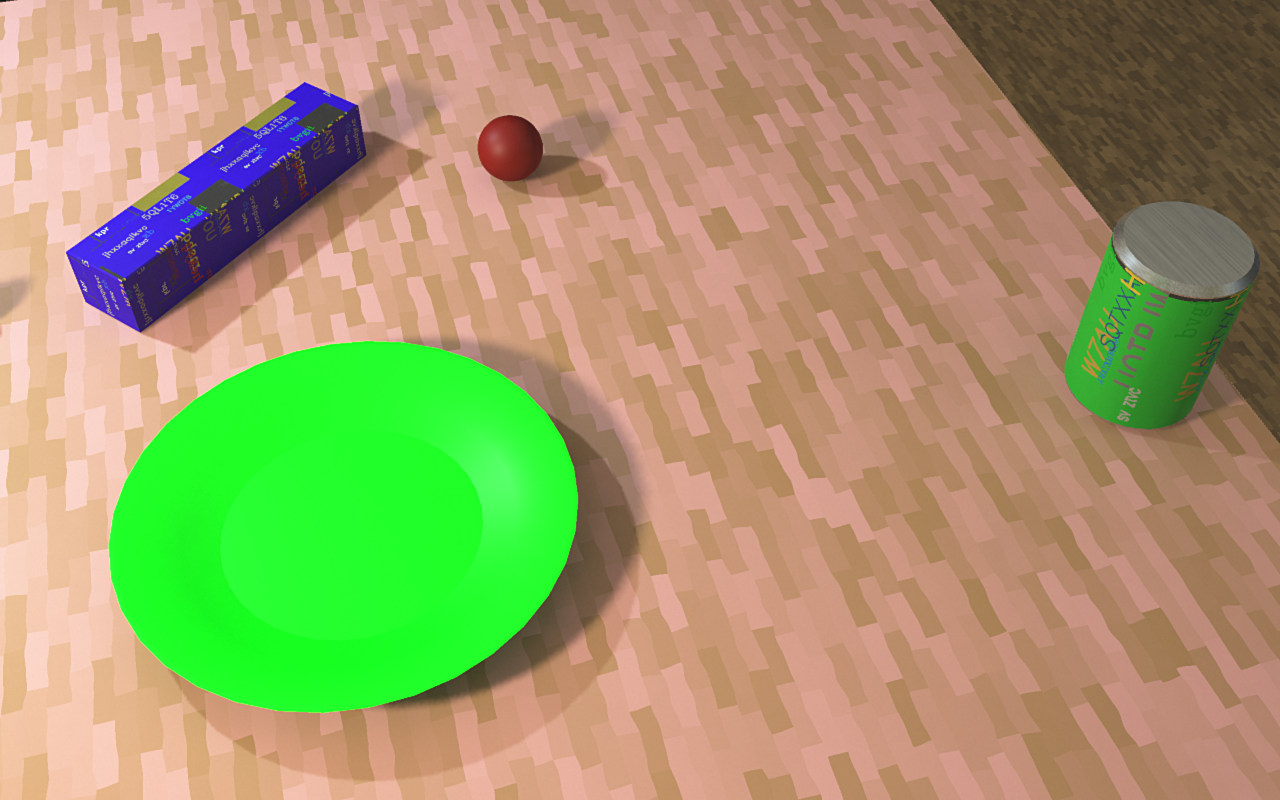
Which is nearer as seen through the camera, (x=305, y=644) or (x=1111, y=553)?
(x=305, y=644)

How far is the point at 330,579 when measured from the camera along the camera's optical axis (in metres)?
0.68

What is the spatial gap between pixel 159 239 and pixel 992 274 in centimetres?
50.4

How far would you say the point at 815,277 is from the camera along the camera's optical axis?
0.84 m

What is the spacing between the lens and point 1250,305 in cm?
208.6

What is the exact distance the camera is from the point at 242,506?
706 millimetres

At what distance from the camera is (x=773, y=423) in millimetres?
756

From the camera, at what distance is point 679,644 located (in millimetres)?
659

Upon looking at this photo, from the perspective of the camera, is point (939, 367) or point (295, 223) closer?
point (939, 367)

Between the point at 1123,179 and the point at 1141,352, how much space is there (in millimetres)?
1706

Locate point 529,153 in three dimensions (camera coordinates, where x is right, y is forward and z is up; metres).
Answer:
(-0.071, 0.867, 0.159)

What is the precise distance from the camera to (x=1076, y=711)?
2.095 feet

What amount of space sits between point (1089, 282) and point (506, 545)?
1.334ft

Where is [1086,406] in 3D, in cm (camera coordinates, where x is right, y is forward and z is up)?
(25.2, 76.1, -0.4)

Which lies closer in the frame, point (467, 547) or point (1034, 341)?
point (467, 547)

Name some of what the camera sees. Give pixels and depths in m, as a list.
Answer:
- plate (343,526): 0.698 m
- ball (510,148): 0.862 m

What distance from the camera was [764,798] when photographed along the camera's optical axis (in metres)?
0.61

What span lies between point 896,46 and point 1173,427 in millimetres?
389
